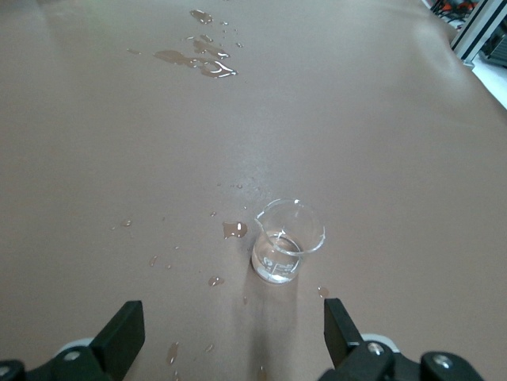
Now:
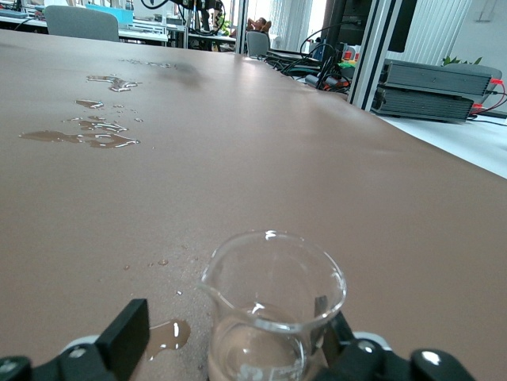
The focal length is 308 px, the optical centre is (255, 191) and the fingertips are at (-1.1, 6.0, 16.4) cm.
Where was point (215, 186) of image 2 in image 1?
[286, 131]
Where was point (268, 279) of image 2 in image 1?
[290, 223]
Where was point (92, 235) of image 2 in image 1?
[199, 157]
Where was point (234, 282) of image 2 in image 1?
[272, 220]
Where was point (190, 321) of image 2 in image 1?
[248, 225]
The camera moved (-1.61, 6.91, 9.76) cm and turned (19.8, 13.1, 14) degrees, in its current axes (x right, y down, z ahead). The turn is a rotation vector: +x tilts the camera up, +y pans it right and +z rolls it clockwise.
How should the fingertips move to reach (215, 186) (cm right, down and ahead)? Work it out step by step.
Same point in image 1: (286, 131)
Lens distortion: small
Without the rotation = (286, 131) rotated by (-19.8, -13.1, -14) degrees = (213, 241)
Parallax in y = 241 - 186 = 55 px
Pixels from centre = 241 - 191 = 50 px
Depth = (focal length · move down - pixels from centre · move ahead) / parallax = (308 · 6.91 - 50 · 9.76) / 55 = (2128.28 - 488) / 55 = 1640.28 / 55 = 29.8 cm
Right of the camera = (x - centre x) · depth / focal length = (215 - 255) · 29.8 / 308 = -3.9 cm
Down from the camera = (y - centre y) · depth / focal length = (186 - 191) · 29.8 / 308 = -0.5 cm
Offset = (right, down, depth) - fingertips = (-3.9, -0.5, 29.8) - (-1.1, 6.0, 16.4) = (-2.8, -6.5, 13.4) cm
Between the fingers? no
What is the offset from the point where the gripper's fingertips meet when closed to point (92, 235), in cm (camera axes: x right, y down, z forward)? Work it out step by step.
Same point in image 1: (199, 157)
Lens distortion: small
Without the rotation = (199, 157) rotated by (-19.8, -13.1, -14) degrees = (125, 292)
Parallax in y = 292 - 235 = 57 px
Pixels from centre = 292 - 191 = 101 px
Depth = (focal length · move down - pixels from centre · move ahead) / parallax = (308 · 6.91 - 101 · 9.76) / 57 = (2128.28 - 985.76) / 57 = 1142.52 / 57 = 20.0 cm
Right of the camera = (x - centre x) · depth / focal length = (92 - 255) · 20.0 / 308 = -10.6 cm
Down from the camera = (y - centre y) · depth / focal length = (235 - 191) · 20.0 / 308 = 2.9 cm
Offset = (right, down, depth) - fingertips = (-10.6, 2.9, 20.0) - (-1.1, 6.0, 16.4) = (-9.5, -3.1, 3.6) cm
Between the fingers? no
